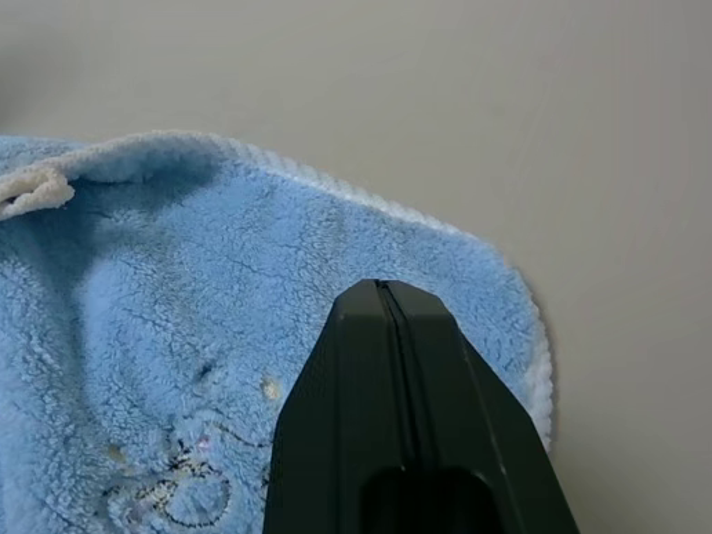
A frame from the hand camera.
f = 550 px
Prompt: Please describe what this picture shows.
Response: A black gripper is positioned over a fluffy light blue towel with pale edging, a small loop and a stitched design, lying on a plain greyish surface.

Prompt: How much distance separates the camera from the cloth at (160, 326)?
Response: 132mm.

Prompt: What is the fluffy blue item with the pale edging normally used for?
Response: Drying or wiping

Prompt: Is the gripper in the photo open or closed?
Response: The gripper appears to be closed.

Prompt: Pick the farther one: the surface at (338, 279) or the surface at (126, 333).
Response: The surface at (338, 279).

